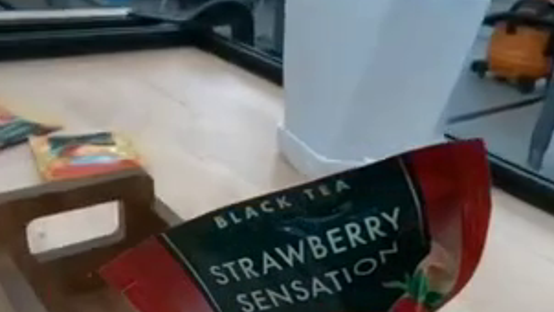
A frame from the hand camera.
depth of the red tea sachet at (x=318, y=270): 0.114 meters.
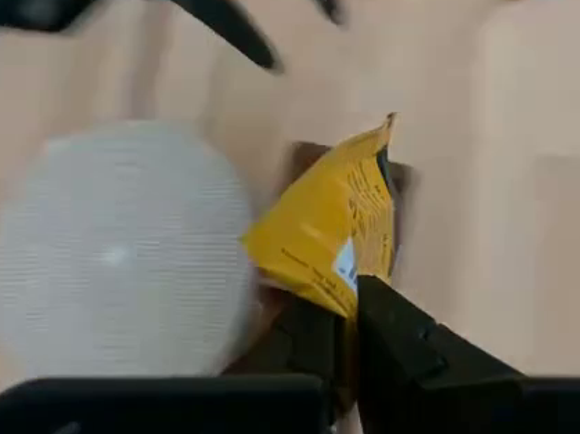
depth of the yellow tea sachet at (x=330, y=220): 0.096 meters.
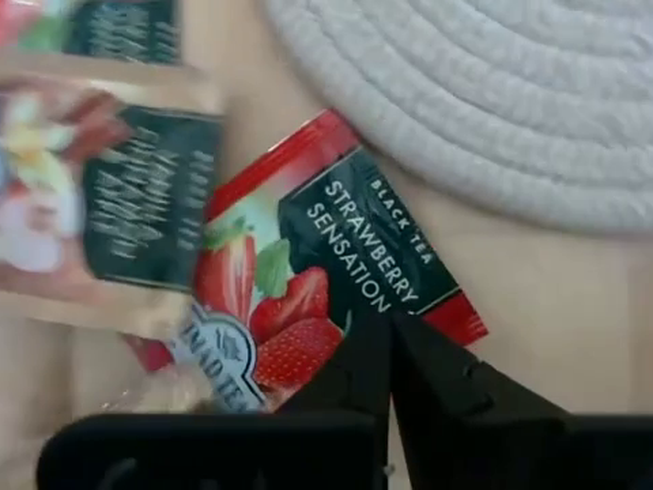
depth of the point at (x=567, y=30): 0.108 meters.
